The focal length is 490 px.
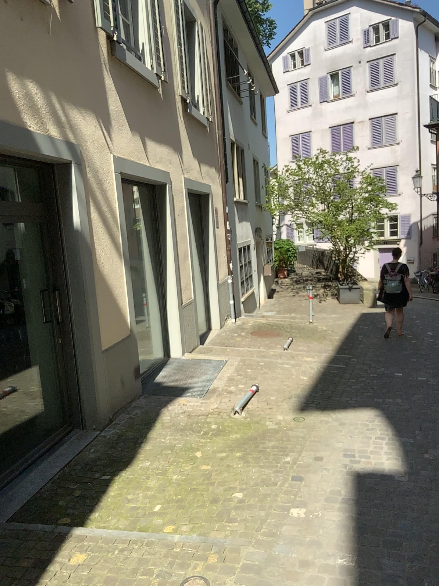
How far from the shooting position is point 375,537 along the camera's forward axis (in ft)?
8.55

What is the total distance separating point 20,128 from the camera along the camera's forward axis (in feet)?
11.8

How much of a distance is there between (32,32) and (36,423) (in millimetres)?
3270

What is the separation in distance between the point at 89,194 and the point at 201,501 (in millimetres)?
2880

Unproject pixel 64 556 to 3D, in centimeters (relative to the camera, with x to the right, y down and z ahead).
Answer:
(-84, 142, 261)

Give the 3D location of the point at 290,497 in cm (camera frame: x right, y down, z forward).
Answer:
(45, 131, 312)

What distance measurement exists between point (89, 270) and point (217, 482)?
2212 millimetres

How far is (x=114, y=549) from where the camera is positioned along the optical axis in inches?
105

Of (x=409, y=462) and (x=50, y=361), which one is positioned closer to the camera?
(x=409, y=462)

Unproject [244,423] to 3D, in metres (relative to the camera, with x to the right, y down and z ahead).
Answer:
(0.23, 1.23, 4.56)

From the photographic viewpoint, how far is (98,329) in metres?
4.63

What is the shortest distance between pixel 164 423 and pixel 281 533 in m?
2.20

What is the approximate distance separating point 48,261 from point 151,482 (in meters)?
2.18

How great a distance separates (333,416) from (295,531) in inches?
78.0

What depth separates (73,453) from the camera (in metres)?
4.13

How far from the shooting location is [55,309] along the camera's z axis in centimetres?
448

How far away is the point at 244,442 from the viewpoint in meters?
4.12

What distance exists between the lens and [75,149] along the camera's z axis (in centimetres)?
435

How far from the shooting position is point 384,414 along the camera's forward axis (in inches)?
180
